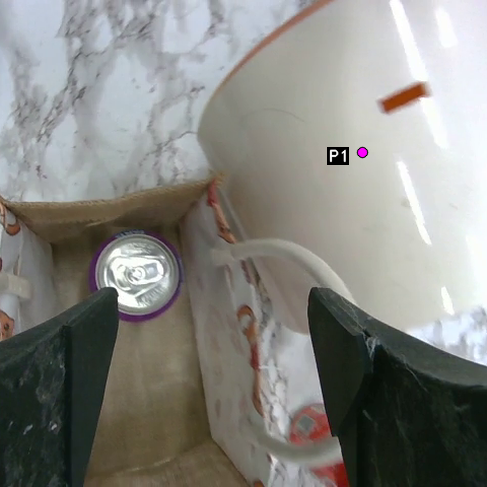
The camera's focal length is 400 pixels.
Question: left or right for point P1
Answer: right

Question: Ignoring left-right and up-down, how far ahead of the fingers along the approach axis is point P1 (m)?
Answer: 0.077

